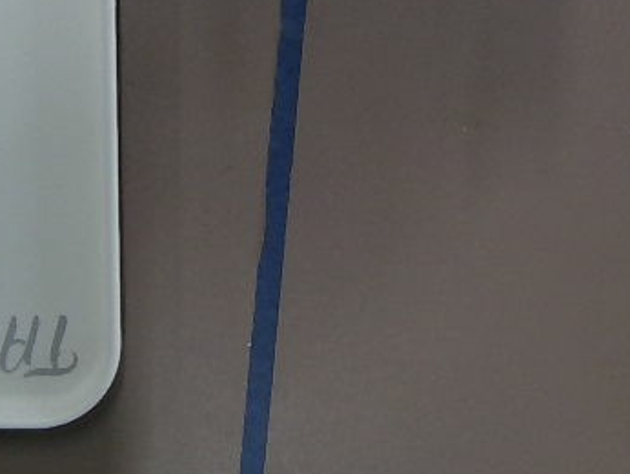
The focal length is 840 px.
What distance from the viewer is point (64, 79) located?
13.17 inches

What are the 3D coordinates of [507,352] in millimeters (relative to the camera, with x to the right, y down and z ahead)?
(81, 49, 358)

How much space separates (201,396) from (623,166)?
0.657 ft

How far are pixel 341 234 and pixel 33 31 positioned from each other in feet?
0.485

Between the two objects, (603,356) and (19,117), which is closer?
(19,117)

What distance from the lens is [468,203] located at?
0.350 meters

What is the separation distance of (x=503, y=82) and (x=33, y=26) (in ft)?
0.626

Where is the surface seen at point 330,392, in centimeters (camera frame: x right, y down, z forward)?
(0.6, 6.5, 35.5)

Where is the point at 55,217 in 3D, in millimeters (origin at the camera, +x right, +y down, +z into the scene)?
(-105, -8, 340)

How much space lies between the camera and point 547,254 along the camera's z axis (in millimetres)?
354

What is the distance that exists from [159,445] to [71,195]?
11.0cm

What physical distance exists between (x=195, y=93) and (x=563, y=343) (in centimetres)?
18.6

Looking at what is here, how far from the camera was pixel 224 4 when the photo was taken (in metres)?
0.336

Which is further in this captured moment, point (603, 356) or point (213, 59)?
point (603, 356)

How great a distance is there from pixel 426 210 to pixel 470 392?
0.262ft

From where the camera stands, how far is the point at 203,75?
338 millimetres

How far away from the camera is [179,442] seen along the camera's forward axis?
354 millimetres

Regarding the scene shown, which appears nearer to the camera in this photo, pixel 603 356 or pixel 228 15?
pixel 228 15

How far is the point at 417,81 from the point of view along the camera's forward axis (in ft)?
1.127

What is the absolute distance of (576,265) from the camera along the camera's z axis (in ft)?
1.165

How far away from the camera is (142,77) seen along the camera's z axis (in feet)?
1.106
